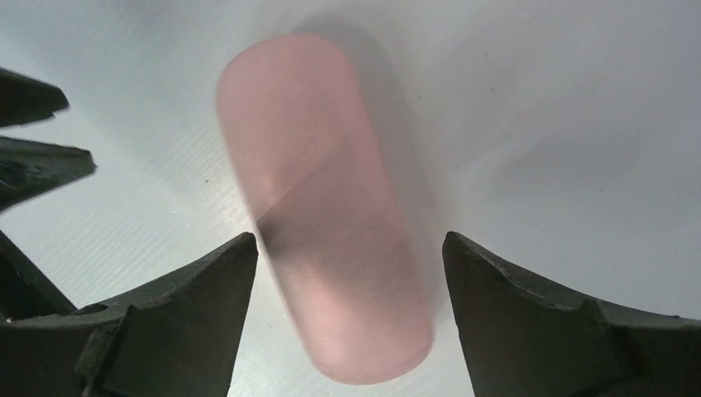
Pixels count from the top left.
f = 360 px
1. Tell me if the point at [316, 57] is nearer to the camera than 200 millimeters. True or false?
True
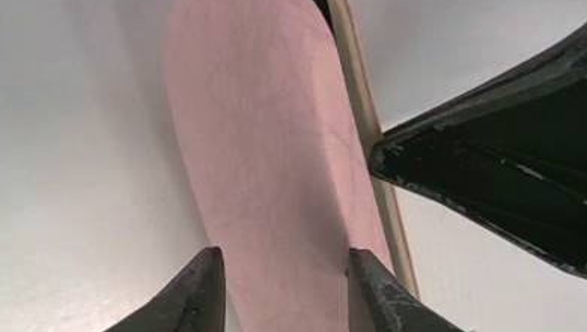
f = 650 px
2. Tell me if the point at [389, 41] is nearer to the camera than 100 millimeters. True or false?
False
